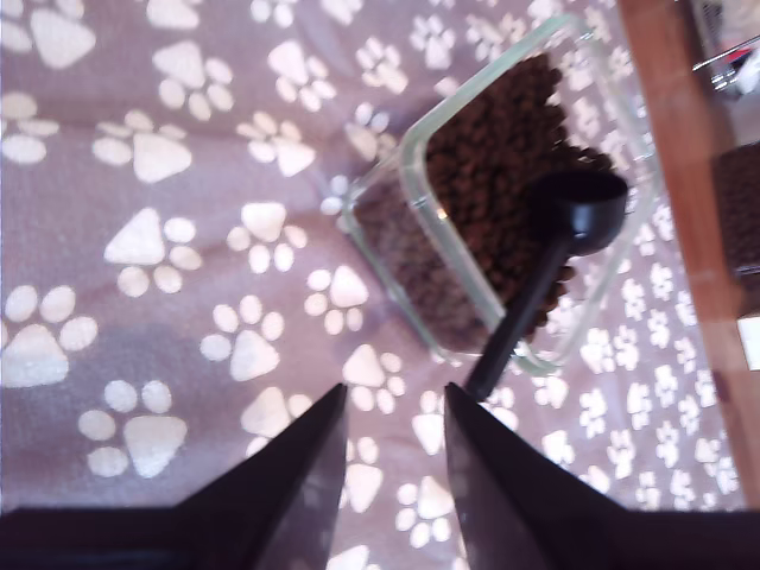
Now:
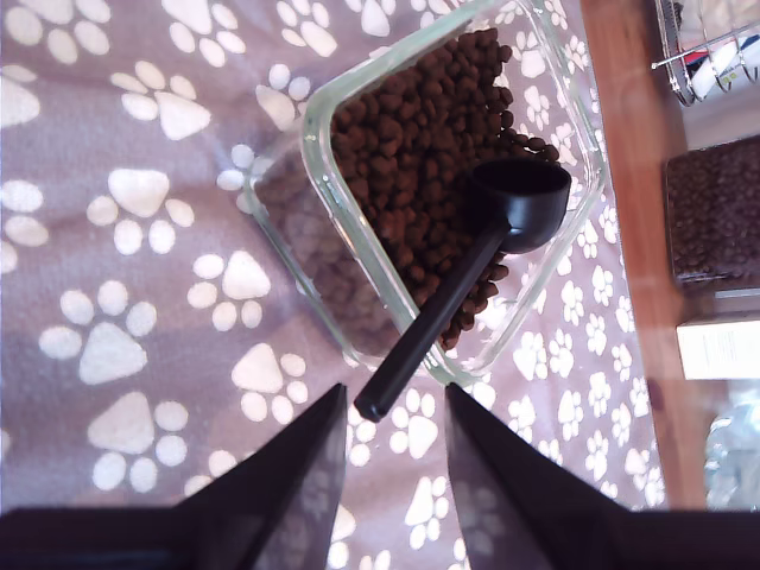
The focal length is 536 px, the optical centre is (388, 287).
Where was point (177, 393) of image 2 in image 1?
[303, 387]
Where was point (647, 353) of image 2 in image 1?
[710, 345]
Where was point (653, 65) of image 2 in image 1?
[695, 67]
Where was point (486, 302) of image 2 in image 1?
[556, 300]
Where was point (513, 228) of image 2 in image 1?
[579, 233]
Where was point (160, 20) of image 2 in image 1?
[269, 76]
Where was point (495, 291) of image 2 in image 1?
[564, 291]
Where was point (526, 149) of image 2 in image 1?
[580, 159]
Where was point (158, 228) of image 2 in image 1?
[281, 250]
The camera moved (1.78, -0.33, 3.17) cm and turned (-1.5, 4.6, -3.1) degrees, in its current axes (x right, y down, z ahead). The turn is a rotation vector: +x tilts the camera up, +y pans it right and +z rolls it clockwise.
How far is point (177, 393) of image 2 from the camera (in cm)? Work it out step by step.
In image 1: (303, 387)
Lens distortion: small
Corrected for the turn = (303, 387) rotated by (1.5, -4.6, 3.1) degrees = (254, 368)
Parallax in x = 254 - 177 = 77 px
Pixels from centre = 254 - 388 = -134 px
Depth = (focal length * move right - pixels from centre * move ahead) / parallax = (536 * 1.78 - (-134) * 3.17) / 77 = (954.08 - (-424.78)) / 77 = 1378.86 / 77 = 17.9 cm
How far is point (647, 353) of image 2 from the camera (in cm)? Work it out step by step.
In image 1: (710, 345)
Lens distortion: small
Corrected for the turn = (710, 345) rotated by (1.5, -4.6, 3.1) degrees = (650, 344)
Parallax in y = 344 - 353 = -9 px, too small to triangulate
Estimated depth: about 47.8 cm
